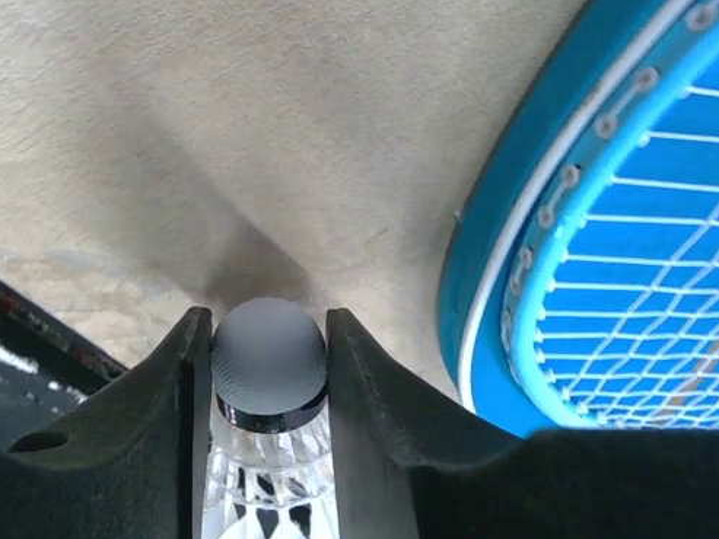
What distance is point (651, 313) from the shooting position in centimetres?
15.1

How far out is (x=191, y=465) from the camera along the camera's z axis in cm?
10.0

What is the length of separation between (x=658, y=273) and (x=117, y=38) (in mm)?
116

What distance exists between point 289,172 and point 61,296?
0.06 meters

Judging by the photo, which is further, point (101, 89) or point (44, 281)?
point (44, 281)

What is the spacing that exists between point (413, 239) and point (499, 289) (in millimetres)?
23

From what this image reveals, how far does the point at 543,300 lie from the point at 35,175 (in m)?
0.11

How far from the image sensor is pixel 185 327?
0.12 meters

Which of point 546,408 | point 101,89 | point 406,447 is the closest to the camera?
point 406,447

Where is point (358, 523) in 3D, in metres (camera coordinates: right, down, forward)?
(0.000, 0.037, 0.093)

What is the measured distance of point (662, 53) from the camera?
10.0 cm

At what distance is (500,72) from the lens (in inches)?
4.72

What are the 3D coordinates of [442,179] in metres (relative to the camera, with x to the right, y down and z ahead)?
(0.017, -0.019, 0.137)

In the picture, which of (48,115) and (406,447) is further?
(48,115)

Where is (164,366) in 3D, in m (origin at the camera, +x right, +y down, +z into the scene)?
(-0.032, 0.016, 0.101)

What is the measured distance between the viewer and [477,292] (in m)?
0.14

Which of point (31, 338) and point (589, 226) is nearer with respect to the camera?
point (589, 226)

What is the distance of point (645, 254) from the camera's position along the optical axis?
13.5cm

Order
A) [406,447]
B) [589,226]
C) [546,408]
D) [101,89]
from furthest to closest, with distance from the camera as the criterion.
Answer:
[546,408] → [589,226] → [101,89] → [406,447]

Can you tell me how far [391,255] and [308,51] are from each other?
58 millimetres

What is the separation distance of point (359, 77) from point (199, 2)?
31 mm

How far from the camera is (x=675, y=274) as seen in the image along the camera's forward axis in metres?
0.14

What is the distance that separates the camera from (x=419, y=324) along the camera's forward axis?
176mm
